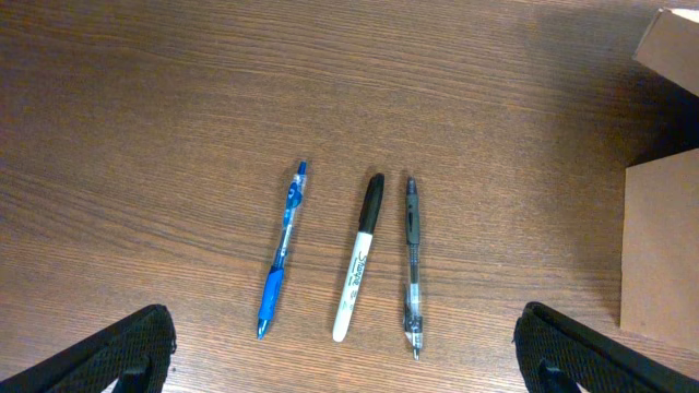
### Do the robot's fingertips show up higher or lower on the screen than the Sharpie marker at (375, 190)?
lower

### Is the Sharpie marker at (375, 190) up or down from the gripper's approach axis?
down

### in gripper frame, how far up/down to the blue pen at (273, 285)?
down: 4.4 inches

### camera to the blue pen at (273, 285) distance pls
10.9 inches

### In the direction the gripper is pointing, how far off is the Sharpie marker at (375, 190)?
7.5 inches

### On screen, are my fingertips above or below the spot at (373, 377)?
above

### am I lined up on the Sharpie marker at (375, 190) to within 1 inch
no

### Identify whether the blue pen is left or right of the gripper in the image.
left

